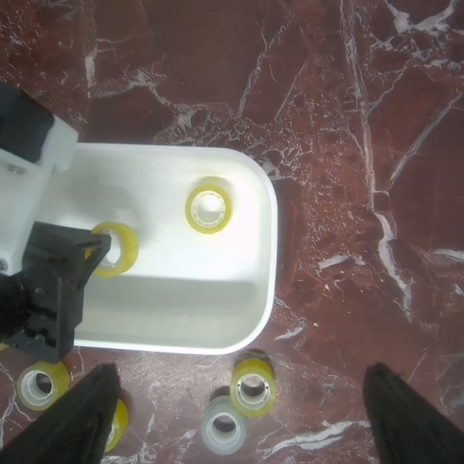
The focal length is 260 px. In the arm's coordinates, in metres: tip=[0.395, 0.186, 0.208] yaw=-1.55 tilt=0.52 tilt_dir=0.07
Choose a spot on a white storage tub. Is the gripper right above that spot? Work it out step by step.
White storage tub: at (192, 298)
Spot straight below the gripper: (245, 290)
Error right in the image ~ -0.058 m
Error up in the image ~ -0.010 m
Image right, in the arm's axes = (cos(yaw), sin(yaw)) = (cos(-1.55), sin(-1.55)) = (0.021, -1.000)
Image up, in the arm's axes = (-sin(yaw), cos(yaw)) = (1.000, 0.021)
Move = error right * image right + error up * image up = -0.058 * (0.021, -1.000) + (-0.010) * (1.000, 0.021) = (-0.011, 0.058) m
Goal = tip + move = (0.395, 0.186) + (-0.011, 0.058) = (0.384, 0.244) m
Length of the move = sqrt((-0.011)**2 + 0.058**2) = 0.059 m
Lined up (within 0.02 m)? 0.059 >= 0.02, so no
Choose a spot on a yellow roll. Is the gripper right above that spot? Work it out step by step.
Yellow roll: at (251, 406)
Spot straight below the gripper: (245, 290)
Error right in the image ~ 0.007 m
Error up in the image ~ -0.112 m
Image right, in the arm's axes = (cos(yaw), sin(yaw)) = (cos(-1.55), sin(-1.55)) = (0.021, -1.000)
Image up, in the arm's axes = (-sin(yaw), cos(yaw)) = (1.000, 0.021)
Move = error right * image right + error up * image up = 0.007 * (0.021, -1.000) + (-0.112) * (1.000, 0.021) = (-0.112, -0.009) m
Goal = tip + move = (0.395, 0.186) + (-0.112, -0.009) = (0.283, 0.177) m
Length of the move = sqrt((-0.112)**2 + (-0.009)**2) = 0.112 m
Lined up (within 0.02 m)? 0.112 >= 0.02, so no
